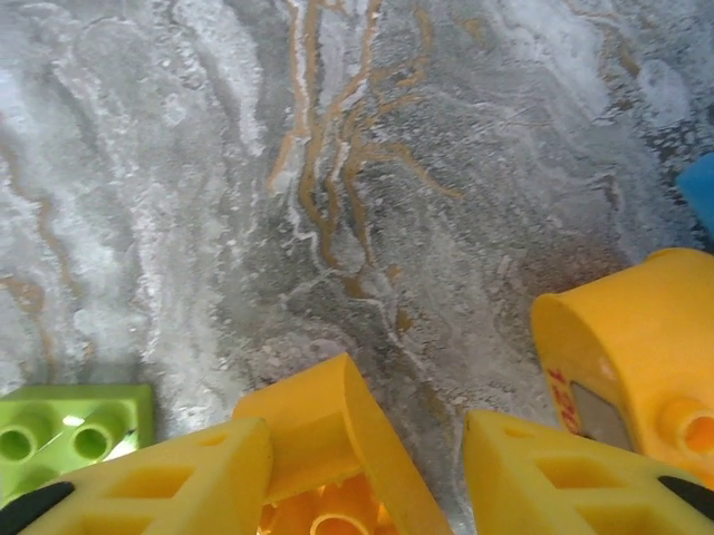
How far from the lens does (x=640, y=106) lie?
10.9cm

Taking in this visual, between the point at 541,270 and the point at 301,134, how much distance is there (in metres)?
0.07

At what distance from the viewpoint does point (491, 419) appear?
0.08m

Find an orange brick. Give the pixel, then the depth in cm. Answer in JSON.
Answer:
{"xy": [325, 436], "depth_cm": 8.7}

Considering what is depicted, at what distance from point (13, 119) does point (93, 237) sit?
0.103 ft

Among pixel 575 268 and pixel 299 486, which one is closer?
pixel 299 486

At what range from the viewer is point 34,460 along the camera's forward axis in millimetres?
100

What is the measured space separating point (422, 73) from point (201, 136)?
55 millimetres

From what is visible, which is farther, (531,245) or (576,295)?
(531,245)

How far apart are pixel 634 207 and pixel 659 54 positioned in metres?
0.04

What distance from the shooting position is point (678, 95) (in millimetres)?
109

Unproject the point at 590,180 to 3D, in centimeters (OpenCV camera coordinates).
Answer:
(5.9, -2.3, 11.1)

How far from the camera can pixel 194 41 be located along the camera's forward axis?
0.327 feet

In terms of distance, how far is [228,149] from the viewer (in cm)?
10.3

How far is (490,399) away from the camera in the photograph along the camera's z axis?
0.12m

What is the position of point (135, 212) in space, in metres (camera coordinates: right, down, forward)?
(-0.053, -0.013, 0.104)

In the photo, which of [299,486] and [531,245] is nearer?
[299,486]

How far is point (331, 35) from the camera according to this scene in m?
0.10
